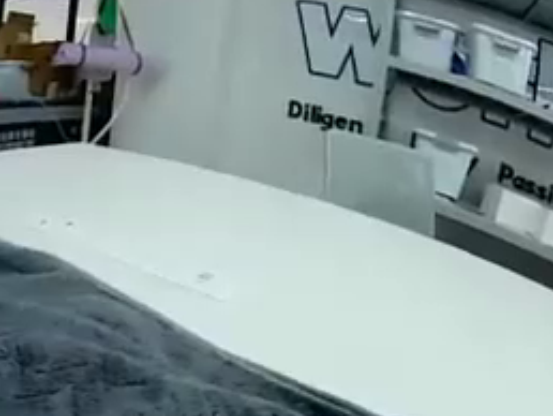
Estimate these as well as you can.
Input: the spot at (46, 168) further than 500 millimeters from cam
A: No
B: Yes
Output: B
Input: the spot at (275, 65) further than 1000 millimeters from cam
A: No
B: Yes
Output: B
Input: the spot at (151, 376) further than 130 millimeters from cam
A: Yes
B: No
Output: A
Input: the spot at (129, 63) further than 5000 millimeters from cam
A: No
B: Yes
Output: A
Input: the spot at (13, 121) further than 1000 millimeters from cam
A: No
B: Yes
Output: B
